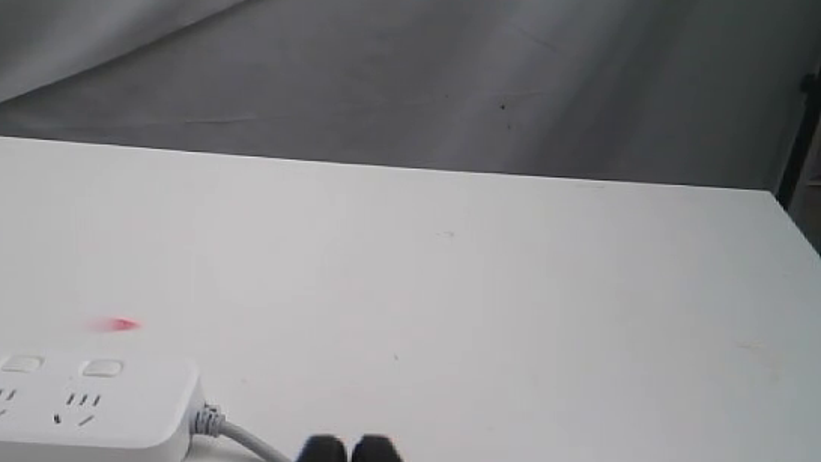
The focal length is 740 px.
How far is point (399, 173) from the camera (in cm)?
67.8
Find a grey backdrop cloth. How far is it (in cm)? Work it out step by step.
Position in the image: (659, 86)
Edge pixels: (39, 88), (796, 88)
Apparent size = 796 - 39 = 757 px
Actual size ≈ 116.7 cm
Depth = focal length * actual size / apparent size = 740 * 116.7 / 757 = 114.1 cm
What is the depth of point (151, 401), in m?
0.361
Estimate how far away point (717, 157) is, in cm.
117.2
